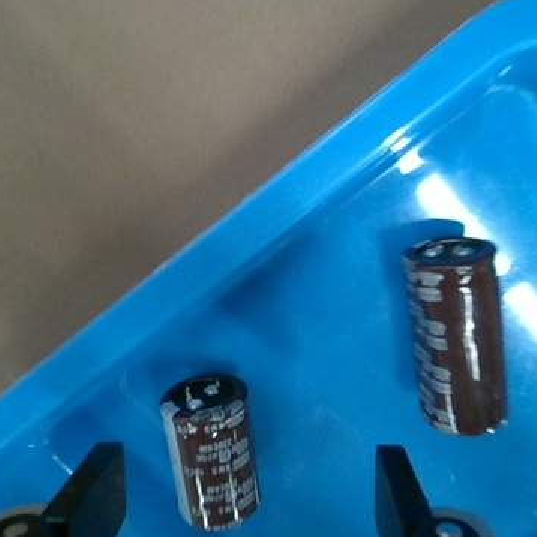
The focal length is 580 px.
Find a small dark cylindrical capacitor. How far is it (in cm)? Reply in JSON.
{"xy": [452, 276], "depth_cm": 17.4}
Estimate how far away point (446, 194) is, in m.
0.19
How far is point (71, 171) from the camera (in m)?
0.19
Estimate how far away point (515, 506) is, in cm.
23.5
